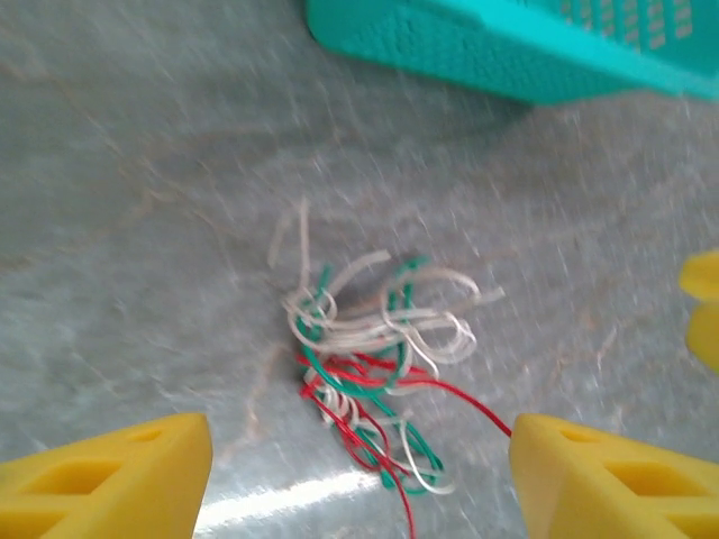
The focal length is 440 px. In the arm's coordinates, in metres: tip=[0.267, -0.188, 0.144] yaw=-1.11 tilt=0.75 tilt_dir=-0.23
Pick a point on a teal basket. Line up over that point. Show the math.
Teal basket: at (551, 45)
Going straight down, the gripper lands at: (219, 370)
Error right in the picture ~ 0.107 m
Error up in the picture ~ 0.134 m
Picture right, in the arm's axes = (cos(yaw), sin(yaw)) = (cos(-1.11), sin(-1.11)) = (0.445, -0.896)
Picture up, in the arm's axes = (-sin(yaw), cos(yaw)) = (0.896, 0.445)
Move = error right * picture right + error up * picture up = 0.107 * (0.445, -0.896) + 0.134 * (0.896, 0.445) = (0.168, -0.036) m
Goal = tip + move = (0.267, -0.188) + (0.168, -0.036) = (0.435, -0.224) m
Length of the move = sqrt(0.168**2 + (-0.036)**2) = 0.172 m
Lined up before the move (within 0.02 m)? 0.172 >= 0.02, so no
